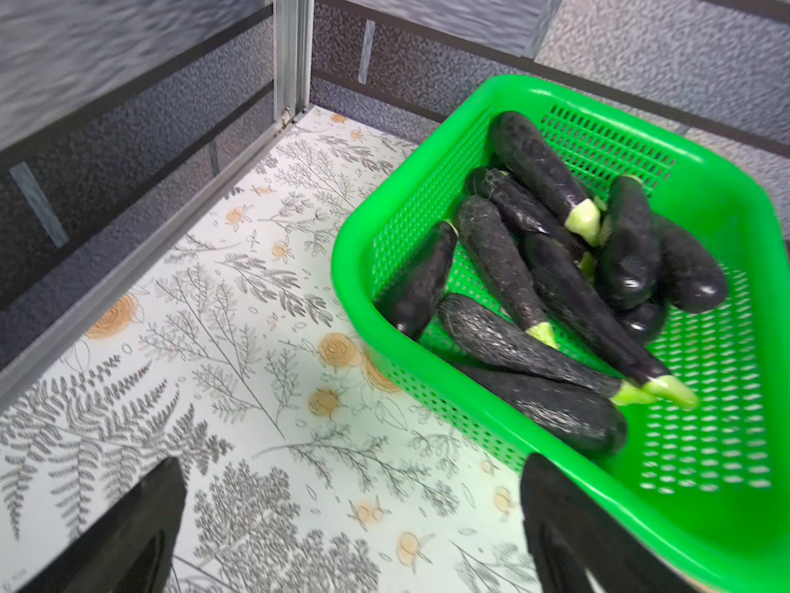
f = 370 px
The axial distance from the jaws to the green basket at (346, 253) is 13.0 cm.
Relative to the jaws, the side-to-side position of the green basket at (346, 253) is 0.1 cm to the left.
